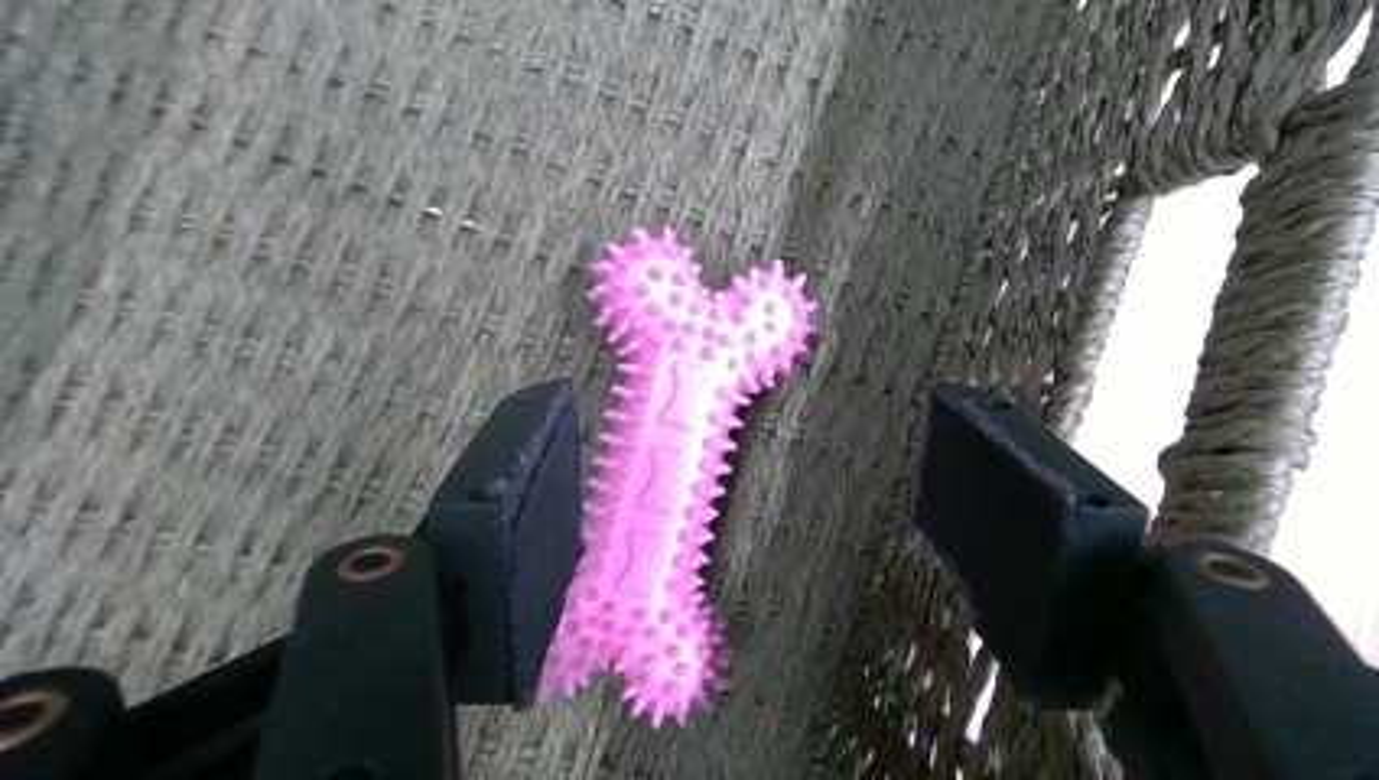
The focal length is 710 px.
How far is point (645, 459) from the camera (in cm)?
16.8
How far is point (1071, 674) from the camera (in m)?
0.074
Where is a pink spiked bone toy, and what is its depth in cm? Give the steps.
Location: (707, 346)
Opposite edges: (615, 670), (705, 287)
Size in the image = √((705 - 615)² + (670 - 287)²) = 393 px
Actual size ≈ 9.4 cm
Depth = focal length × actual size / size in the image = 710 × 9.4 / 393 = 17.0 cm
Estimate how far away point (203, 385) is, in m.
0.183
